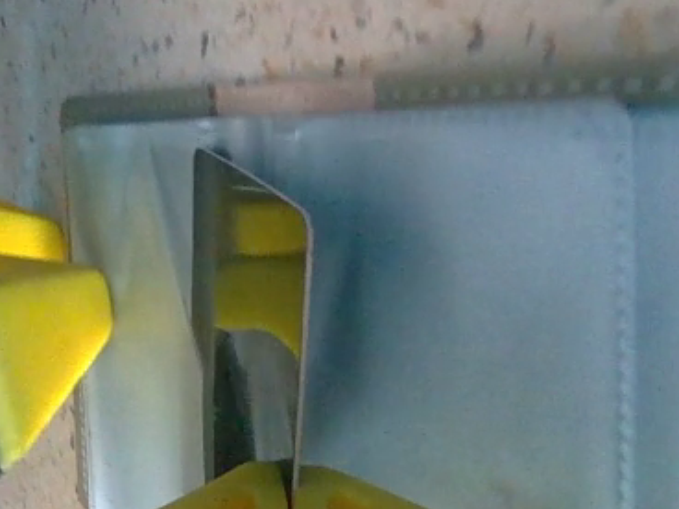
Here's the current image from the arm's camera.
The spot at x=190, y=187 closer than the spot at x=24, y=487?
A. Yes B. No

A.

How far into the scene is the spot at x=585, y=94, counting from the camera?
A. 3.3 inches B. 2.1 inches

A.

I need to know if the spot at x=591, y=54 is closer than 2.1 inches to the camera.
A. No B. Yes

A.

